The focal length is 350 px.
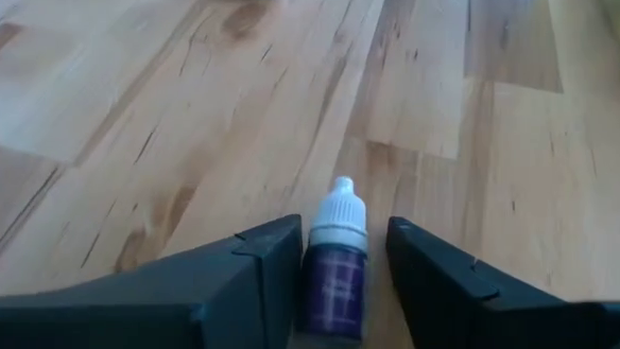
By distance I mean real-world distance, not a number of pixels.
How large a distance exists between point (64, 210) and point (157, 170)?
0.082 feet

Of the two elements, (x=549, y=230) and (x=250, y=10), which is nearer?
(x=549, y=230)

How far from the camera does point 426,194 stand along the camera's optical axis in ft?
0.325

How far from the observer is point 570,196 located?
100 millimetres

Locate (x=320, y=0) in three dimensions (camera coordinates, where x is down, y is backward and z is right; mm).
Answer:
(-69, -136, 4)

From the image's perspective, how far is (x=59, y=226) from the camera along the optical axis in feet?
0.302

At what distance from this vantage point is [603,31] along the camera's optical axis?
134mm

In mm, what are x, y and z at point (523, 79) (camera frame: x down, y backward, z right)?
(-34, -120, 77)

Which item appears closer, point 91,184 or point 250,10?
point 91,184

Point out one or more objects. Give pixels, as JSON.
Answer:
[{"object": "white cap", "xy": [340, 215]}]

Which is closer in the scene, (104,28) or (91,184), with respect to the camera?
(91,184)

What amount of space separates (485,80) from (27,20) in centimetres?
16.8

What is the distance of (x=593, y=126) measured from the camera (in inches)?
4.41

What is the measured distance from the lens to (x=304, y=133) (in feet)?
0.338

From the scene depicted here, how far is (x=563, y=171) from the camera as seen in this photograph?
10.4 centimetres

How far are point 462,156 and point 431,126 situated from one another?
0.044 feet

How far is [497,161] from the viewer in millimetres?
105

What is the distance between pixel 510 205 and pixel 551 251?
1.6cm
